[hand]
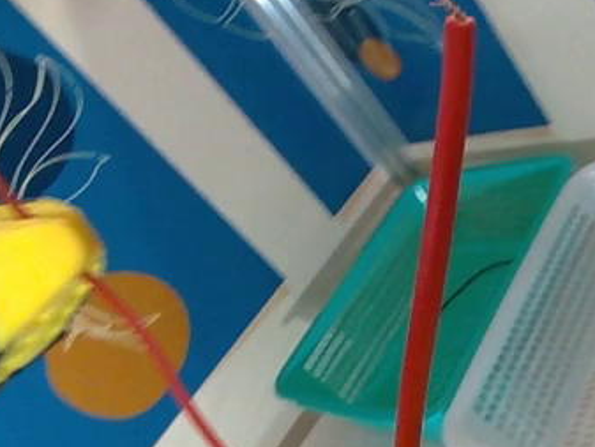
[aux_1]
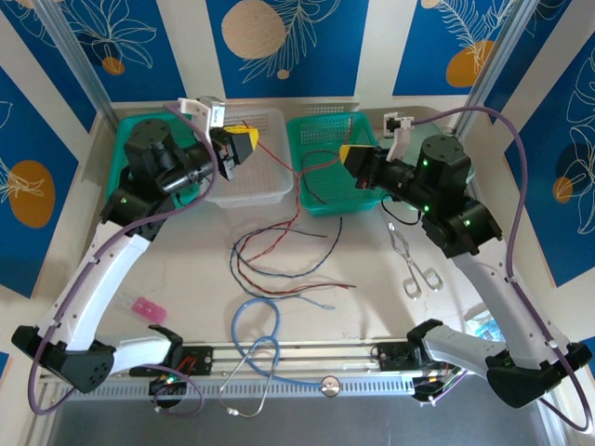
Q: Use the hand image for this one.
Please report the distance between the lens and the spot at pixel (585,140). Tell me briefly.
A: Roughly 73.1 centimetres.
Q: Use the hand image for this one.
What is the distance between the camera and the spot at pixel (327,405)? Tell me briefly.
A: Around 70.7 centimetres.
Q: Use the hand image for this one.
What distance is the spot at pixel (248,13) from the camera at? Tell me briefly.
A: The camera is 88.0 centimetres from the spot at pixel (248,13).
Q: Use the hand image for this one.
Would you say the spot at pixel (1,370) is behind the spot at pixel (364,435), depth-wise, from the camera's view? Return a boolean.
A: False
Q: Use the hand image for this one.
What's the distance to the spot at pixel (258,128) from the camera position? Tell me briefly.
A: Looks like 88.8 centimetres.
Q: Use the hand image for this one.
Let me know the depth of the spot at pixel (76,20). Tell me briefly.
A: That's 77.9 centimetres.
